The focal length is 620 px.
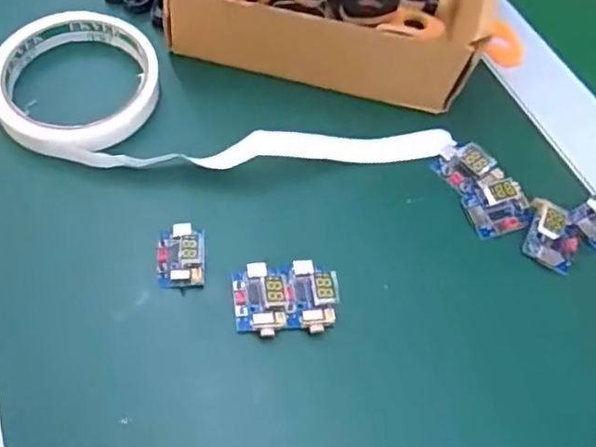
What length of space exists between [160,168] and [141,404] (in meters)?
0.12

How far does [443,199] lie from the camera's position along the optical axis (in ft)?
1.07

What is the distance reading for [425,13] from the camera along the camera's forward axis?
0.37 m

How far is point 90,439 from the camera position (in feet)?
0.82

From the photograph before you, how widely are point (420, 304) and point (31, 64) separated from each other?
0.832 feet

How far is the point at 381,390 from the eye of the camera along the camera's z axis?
276mm

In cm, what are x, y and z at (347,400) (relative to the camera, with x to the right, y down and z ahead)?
(1.9, 7.4, 27.2)

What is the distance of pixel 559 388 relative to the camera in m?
0.29

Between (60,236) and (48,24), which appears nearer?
(60,236)

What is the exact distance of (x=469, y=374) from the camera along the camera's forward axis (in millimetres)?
287

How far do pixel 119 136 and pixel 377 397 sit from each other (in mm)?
175

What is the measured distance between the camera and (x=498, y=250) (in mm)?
317

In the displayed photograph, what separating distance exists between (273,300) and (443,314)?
8.0cm

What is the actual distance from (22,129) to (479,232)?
0.765 feet

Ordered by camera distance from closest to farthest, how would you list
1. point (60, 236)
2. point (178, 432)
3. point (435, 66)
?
point (178, 432)
point (60, 236)
point (435, 66)

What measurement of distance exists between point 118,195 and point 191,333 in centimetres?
8.3

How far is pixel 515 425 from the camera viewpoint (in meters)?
0.28

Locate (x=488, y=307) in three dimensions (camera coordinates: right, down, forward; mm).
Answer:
(84, 37, 303)

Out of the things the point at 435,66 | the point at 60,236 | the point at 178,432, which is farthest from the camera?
the point at 435,66

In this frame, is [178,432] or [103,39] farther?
[103,39]

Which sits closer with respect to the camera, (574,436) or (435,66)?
(574,436)

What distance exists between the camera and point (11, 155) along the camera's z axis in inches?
12.24

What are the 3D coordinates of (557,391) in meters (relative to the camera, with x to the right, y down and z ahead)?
(0.106, 0.069, 0.287)
